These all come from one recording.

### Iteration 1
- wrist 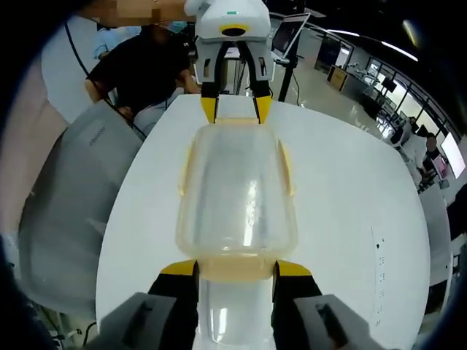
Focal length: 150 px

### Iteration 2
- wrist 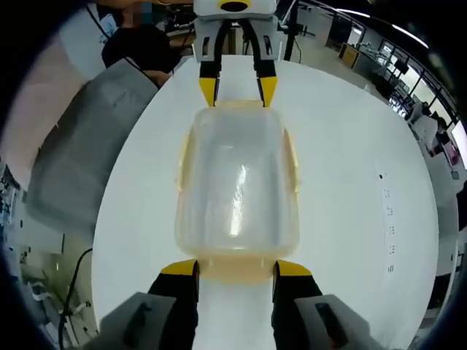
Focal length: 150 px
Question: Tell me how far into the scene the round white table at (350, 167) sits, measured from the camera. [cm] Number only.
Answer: 23.9

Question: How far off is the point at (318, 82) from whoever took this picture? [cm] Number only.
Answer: 36.7

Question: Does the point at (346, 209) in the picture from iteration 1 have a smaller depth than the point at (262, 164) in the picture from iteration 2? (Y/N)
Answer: N

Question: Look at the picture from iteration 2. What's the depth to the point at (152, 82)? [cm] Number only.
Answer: 32.8

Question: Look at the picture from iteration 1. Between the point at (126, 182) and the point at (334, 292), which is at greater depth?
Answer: point at (126, 182)

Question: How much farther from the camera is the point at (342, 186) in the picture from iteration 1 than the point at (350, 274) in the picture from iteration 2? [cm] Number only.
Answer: 13.4

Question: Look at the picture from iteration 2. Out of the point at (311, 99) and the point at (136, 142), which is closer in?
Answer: point at (136, 142)

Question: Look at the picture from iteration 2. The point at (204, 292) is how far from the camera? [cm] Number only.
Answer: 16.7

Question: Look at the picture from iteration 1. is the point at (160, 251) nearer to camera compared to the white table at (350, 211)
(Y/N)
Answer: Y

